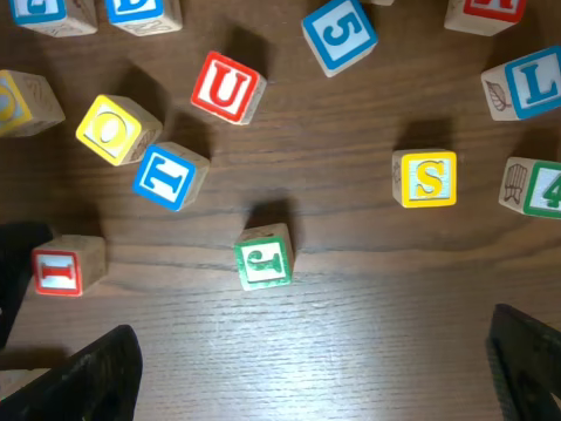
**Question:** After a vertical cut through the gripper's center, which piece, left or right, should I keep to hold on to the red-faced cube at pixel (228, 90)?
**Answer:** left

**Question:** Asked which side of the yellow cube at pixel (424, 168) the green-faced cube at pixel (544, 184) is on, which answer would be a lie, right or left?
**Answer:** left

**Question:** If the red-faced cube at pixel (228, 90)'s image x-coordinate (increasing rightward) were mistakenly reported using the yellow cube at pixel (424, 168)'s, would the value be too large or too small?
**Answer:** too large

